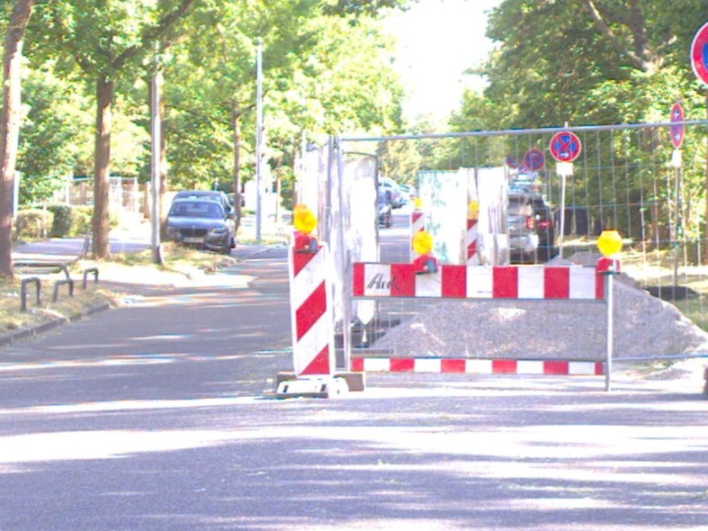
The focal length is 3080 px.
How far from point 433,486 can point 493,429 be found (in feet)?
12.4

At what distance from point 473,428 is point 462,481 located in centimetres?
369

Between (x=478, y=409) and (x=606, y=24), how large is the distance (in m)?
55.1

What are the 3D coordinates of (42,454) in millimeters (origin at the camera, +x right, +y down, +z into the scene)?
(-1920, 1161, 18991)

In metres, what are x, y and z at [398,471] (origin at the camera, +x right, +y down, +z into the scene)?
(0.25, 1.14, 17.16)

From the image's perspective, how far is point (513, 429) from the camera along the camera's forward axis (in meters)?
19.9

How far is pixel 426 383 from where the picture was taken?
25024 mm

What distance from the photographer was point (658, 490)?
1609 centimetres

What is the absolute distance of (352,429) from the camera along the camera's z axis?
1992cm

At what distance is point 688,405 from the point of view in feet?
74.5

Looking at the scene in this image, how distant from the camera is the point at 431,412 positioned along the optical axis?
71.2 feet

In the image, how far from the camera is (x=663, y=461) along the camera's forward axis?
17.7 metres

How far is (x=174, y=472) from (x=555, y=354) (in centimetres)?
1180

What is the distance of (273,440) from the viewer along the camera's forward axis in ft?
63.3

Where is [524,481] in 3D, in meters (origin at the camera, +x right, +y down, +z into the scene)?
(0.91, 1.15, 16.54)

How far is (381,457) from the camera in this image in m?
18.1

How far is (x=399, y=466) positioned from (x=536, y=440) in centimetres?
191

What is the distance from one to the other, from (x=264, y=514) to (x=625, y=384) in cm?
1042
